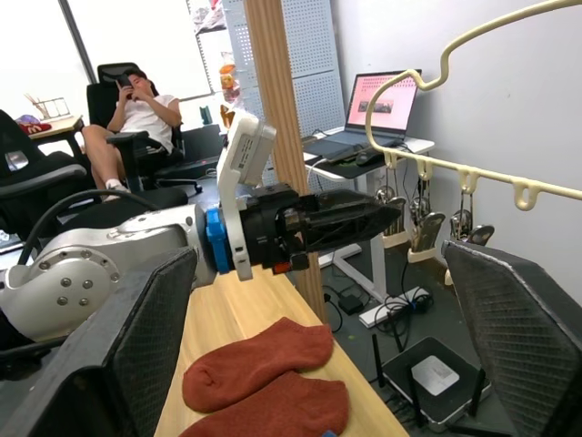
Which sits in front relative to the camera, point 155,274 or point 221,361? Answer: Point 155,274
Find the depth of point 383,199. Roughly is fine. Answer: 26 cm
If you measured straight from point 383,199 to point 155,274 with a ruler, what would you get? Roughly is fine. Answer: 20 cm
Estimate depth: point 285,145. Roughly is fine. Answer: 56 cm
Quick one: depth of point 247,370? Roughly is fine. Answer: 42 cm
Guess how far point 247,218 is from the lens. Roughly is fine. Answer: 25 cm
